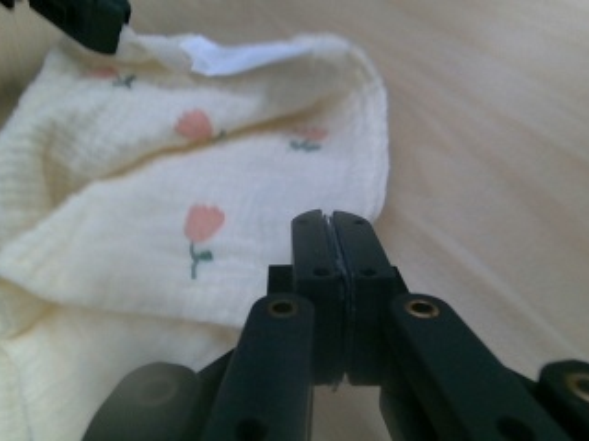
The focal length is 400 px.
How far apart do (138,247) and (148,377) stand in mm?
75

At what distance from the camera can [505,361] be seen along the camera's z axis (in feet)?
0.380

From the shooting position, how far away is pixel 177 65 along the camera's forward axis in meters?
0.181

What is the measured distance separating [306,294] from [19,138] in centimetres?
14.4

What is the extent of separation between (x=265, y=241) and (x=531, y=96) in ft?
0.448

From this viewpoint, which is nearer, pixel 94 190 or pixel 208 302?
pixel 208 302

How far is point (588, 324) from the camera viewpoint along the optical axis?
11.7 centimetres

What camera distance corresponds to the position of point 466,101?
17.9 cm

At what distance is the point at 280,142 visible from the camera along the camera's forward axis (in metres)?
0.169

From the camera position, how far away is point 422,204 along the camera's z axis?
0.498 ft

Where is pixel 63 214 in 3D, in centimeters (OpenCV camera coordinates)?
(-7.7, -0.2, 13.3)

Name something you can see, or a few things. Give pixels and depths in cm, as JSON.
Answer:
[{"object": "cloth", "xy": [133, 201], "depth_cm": 14.1}, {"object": "label", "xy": [234, 56], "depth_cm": 18.0}]

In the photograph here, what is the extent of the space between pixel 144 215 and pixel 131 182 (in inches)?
0.90

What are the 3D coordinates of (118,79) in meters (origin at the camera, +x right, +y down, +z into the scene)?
(-0.082, -0.066, 0.185)

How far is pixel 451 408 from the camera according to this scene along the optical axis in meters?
0.049

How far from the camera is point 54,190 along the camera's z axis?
0.160 m

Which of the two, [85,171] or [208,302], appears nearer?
[208,302]
